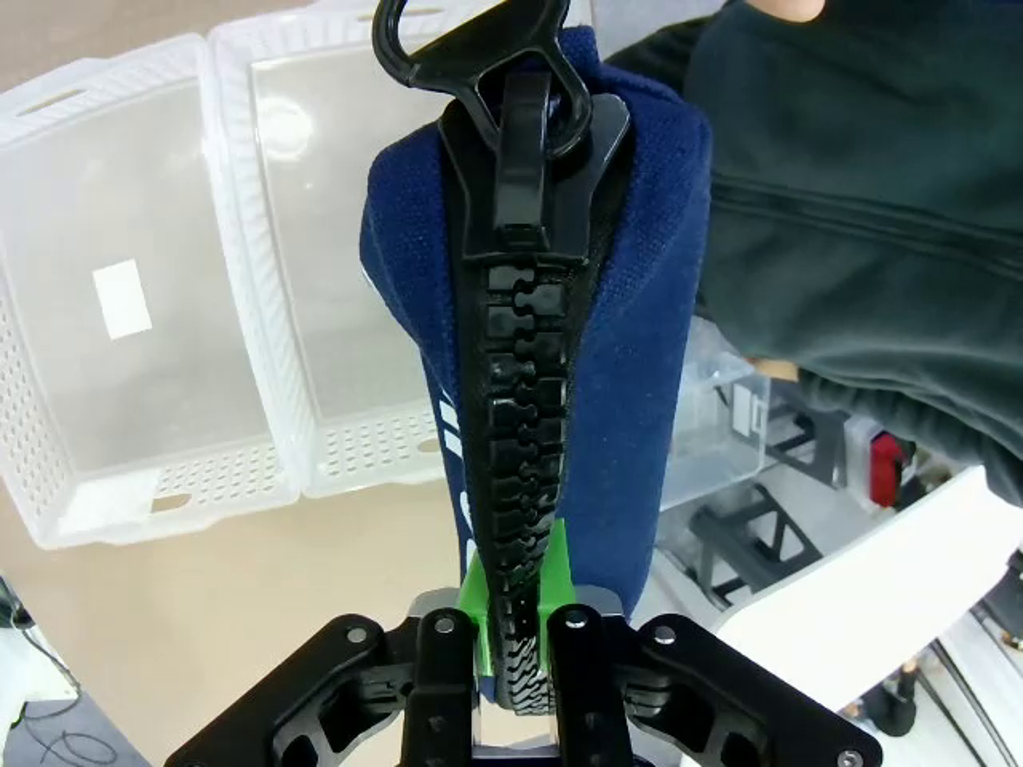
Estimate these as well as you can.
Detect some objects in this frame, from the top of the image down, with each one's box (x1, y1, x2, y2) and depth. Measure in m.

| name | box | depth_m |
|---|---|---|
| clear plastic bin | [211, 0, 494, 497] | 0.323 |
| clear plastic basket | [0, 0, 448, 548] | 0.357 |
| clear plastic bin | [0, 35, 299, 546] | 0.361 |
| clear plastic bin | [662, 318, 770, 510] | 1.659 |

